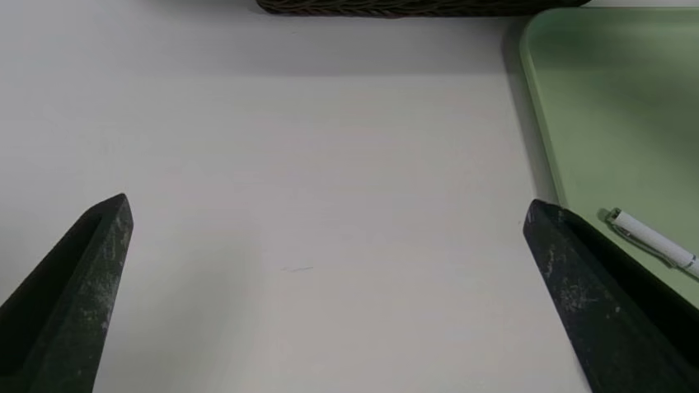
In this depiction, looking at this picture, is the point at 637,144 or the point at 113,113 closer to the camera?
the point at 113,113

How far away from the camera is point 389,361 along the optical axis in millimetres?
266

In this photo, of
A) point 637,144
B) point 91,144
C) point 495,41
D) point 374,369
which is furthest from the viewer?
point 495,41

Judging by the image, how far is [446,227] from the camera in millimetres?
304

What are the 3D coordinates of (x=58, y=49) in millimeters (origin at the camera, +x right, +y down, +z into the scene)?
(-185, -94, 323)

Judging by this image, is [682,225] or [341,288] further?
[682,225]

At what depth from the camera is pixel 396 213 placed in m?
0.30

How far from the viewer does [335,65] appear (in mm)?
345

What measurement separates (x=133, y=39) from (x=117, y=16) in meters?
0.02

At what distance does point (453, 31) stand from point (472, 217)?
0.14 meters

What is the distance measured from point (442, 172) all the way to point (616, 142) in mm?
112

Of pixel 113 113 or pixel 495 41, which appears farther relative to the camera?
pixel 495 41

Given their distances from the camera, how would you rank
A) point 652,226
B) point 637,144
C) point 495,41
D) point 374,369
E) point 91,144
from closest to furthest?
point 374,369 < point 91,144 < point 652,226 < point 637,144 < point 495,41

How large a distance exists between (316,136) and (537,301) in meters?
0.15

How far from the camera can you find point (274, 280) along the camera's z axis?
0.904ft

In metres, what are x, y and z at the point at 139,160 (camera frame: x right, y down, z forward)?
(-0.121, -0.021, 0.296)

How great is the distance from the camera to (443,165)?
323 millimetres

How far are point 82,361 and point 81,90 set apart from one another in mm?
272

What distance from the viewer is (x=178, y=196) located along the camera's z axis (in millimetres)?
289

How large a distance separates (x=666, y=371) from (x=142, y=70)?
1.041ft

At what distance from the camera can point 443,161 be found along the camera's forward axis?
0.32m

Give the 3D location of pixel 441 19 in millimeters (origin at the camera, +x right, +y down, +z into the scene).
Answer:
(60, -119, 375)

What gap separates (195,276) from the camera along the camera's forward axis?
270 mm
